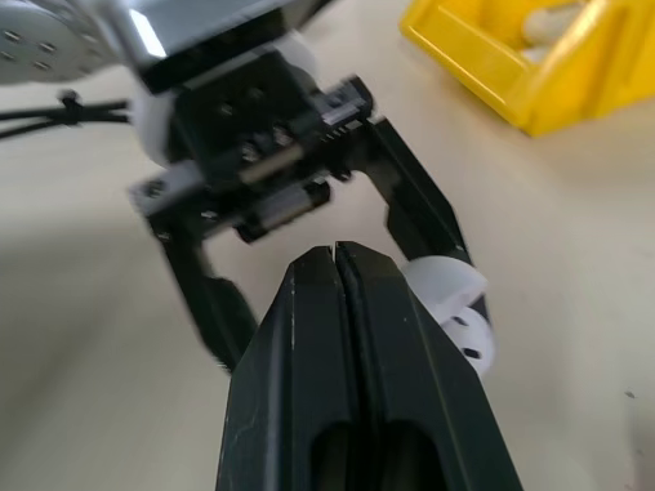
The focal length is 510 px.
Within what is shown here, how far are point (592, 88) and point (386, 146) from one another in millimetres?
175

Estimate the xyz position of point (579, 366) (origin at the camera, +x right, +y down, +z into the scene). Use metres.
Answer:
(0.095, 0.046, 0.196)

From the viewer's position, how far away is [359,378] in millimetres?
65

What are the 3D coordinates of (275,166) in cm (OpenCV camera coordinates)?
(-1.5, -2.2, 14.2)

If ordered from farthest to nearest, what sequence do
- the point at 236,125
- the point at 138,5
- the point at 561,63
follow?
the point at 561,63 → the point at 236,125 → the point at 138,5

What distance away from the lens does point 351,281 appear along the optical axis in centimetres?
7.7

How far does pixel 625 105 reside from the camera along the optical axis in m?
0.289

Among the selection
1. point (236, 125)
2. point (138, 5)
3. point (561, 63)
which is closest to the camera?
point (138, 5)

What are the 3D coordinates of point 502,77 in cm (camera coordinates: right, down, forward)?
(9.1, -8.8, 26.4)

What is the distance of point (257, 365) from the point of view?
65 mm

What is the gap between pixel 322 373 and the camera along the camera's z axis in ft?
0.202

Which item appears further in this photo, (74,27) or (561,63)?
(561,63)

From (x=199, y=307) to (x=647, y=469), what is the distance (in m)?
0.157

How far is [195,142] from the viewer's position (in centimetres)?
13.2

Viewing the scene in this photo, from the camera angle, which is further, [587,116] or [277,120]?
[587,116]

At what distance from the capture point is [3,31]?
0.157 meters

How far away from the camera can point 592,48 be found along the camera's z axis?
9.53 inches

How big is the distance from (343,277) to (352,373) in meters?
0.020

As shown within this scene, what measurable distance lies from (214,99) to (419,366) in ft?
0.322

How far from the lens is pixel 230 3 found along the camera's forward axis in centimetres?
9.6

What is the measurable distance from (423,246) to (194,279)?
6.7 centimetres

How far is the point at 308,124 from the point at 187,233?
0.148ft
